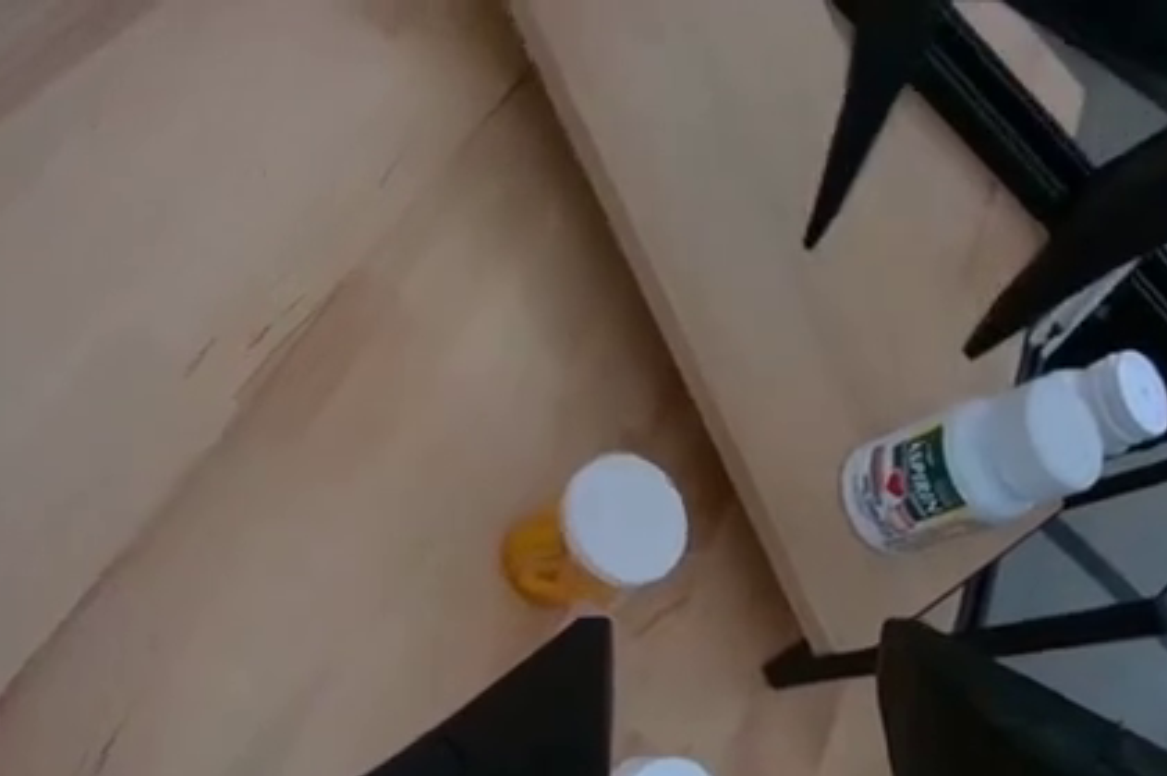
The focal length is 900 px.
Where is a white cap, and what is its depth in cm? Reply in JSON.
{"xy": [625, 522], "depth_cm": 30.1}
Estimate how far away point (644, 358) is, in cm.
40.8
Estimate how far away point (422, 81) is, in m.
0.382
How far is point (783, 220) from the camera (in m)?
0.417
